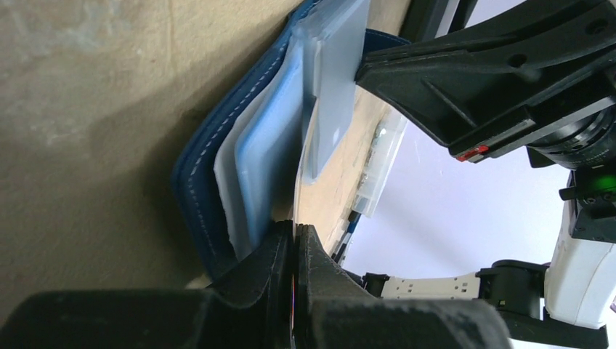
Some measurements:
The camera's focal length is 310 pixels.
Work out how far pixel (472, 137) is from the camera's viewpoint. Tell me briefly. Close to 19.8 cm.
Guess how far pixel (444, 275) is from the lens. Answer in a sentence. I'd say 90.3 cm.
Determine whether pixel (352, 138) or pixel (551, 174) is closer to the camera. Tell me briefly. Should be pixel (352, 138).
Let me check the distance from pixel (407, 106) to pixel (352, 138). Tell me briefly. 16.3 cm or so.
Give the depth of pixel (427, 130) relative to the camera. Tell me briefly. 20.3 cm, roughly.
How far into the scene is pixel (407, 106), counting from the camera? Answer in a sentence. Its depth is about 19.7 cm.
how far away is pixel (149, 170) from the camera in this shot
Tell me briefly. Close to 7.9 cm.
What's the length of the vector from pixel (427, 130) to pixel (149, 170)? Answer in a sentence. That's roughly 17.2 cm.
